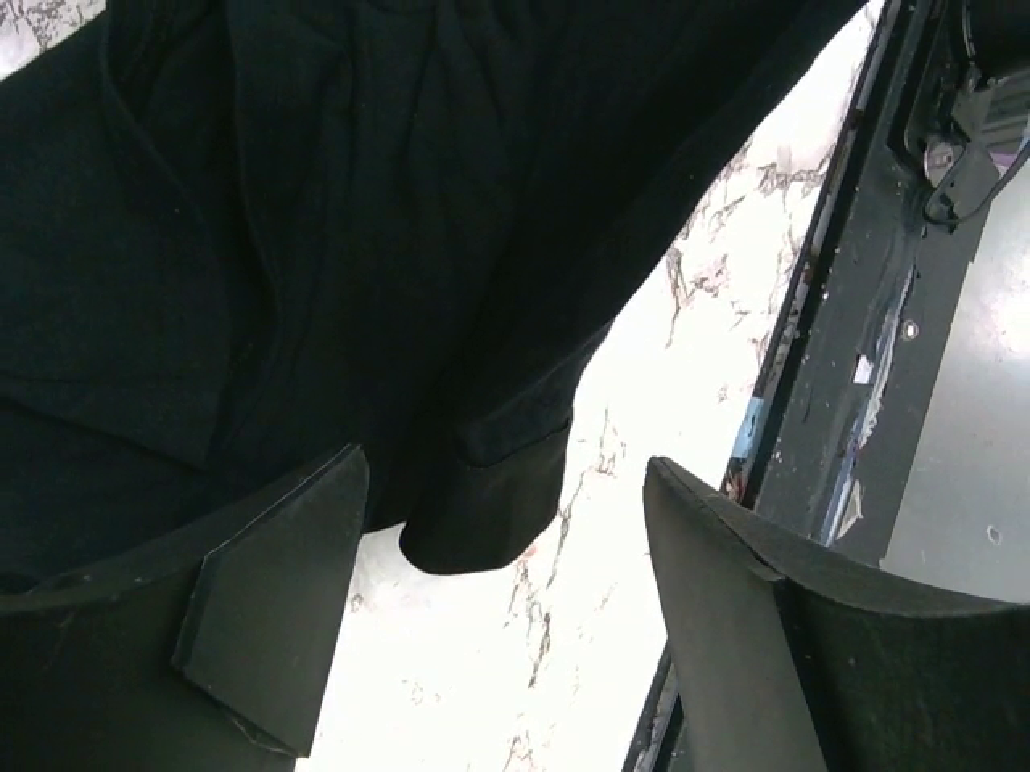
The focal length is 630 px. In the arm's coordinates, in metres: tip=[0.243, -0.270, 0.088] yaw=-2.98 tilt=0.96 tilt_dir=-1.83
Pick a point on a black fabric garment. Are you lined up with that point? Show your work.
Black fabric garment: pixel (306, 225)
Going straight down, the gripper lands at: (403, 446)
Offset right in the picture ~ -0.031 m
Offset up in the picture ~ 0.067 m
Picture right, in the arm's axes = (cos(yaw), sin(yaw)) = (cos(-2.98), sin(-2.98)) = (-0.987, -0.161)
Picture up, in the arm's axes = (-sin(yaw), cos(yaw)) = (0.161, -0.987)
Move = offset right * picture right + offset up * picture up = -0.031 * (-0.987, -0.161) + 0.067 * (0.161, -0.987) = (0.041, -0.061) m
New position = tip + move = (0.243, -0.270) + (0.041, -0.061) = (0.284, -0.331) m
Length of the move = sqrt(0.041**2 + (-0.061)**2) = 0.073 m
Lined up (within 0.02 m)? 0.073 >= 0.02, so no
